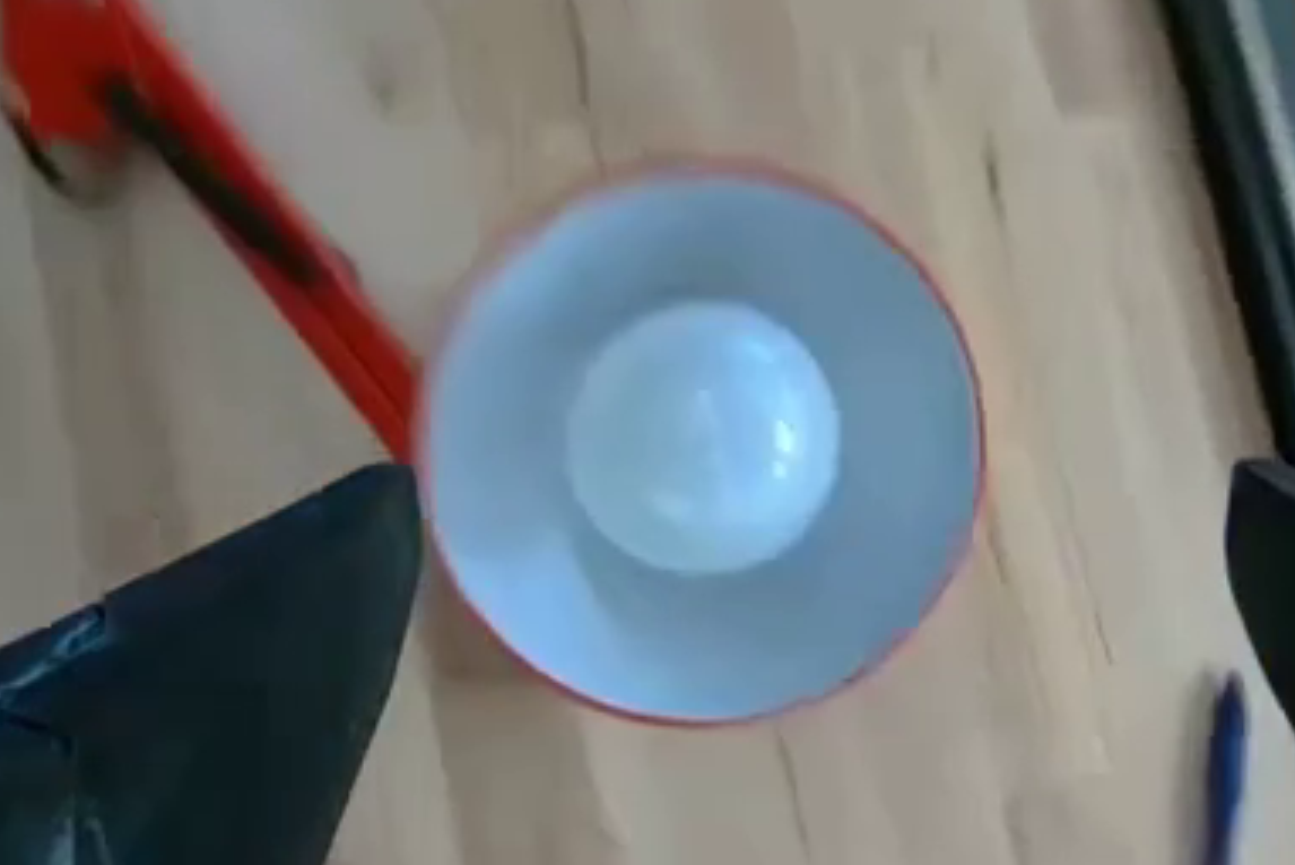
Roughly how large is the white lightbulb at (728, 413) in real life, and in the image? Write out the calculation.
True size ≈ 5.9 cm
Edge pixels: (605, 537), (799, 343)
Size in the image = sqrt((799 - 605)^2 + (537 - 343)^2) = 274 px
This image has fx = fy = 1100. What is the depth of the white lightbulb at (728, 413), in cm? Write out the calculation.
Depth = focal length * true size / size in the image = 1100 * 5.9 / 274 = 23.7 cm
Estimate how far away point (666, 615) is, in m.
0.239
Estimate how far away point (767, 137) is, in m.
0.388
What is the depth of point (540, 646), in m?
0.236
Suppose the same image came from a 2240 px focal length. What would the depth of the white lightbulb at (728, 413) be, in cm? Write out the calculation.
Depth = focal length * true size / size in the image = 2240 * 5.9 / 274 = 48.2 cm
